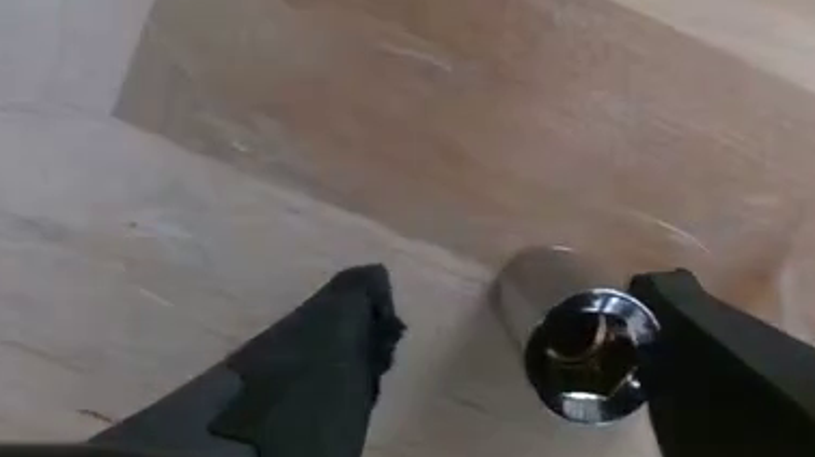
The small shiny metal socket sits 0.026 m from the gripper's fingertips.
